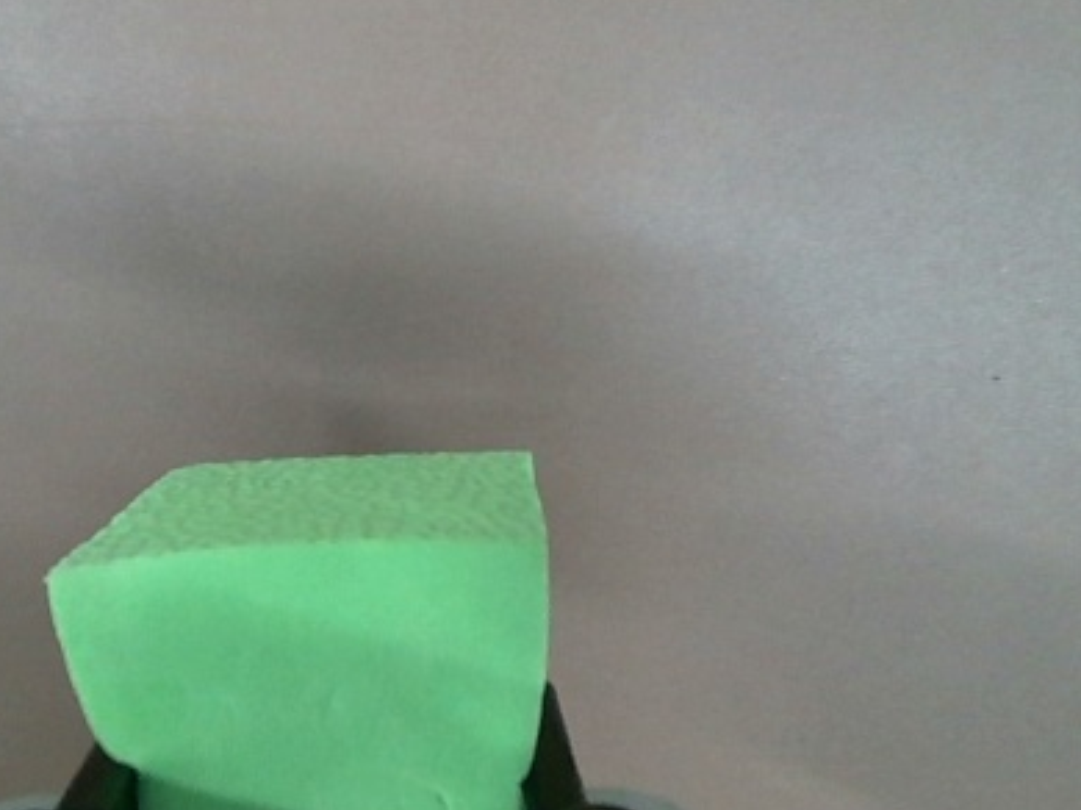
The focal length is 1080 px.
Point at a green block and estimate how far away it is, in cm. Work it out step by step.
Location: (303, 642)
Endpoints: (97, 738), (537, 724)
Apparent size = √((537 - 97)² + (738 - 724)²) = 440 px
Real size ≈ 5.4 cm
Depth = focal length × real size / apparent size = 1080 × 5.4 / 440 = 13.3 cm
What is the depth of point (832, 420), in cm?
28.9
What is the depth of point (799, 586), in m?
0.29
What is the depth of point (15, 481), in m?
0.35
